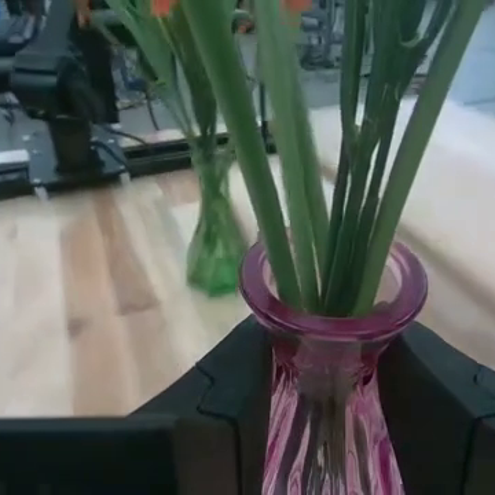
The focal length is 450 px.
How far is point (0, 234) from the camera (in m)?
0.509
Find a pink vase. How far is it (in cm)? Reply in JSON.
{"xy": [329, 446], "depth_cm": 10.1}
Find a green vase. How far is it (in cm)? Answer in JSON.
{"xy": [216, 249], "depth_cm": 41.4}
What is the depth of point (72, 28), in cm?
55.6
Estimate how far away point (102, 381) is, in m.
0.339
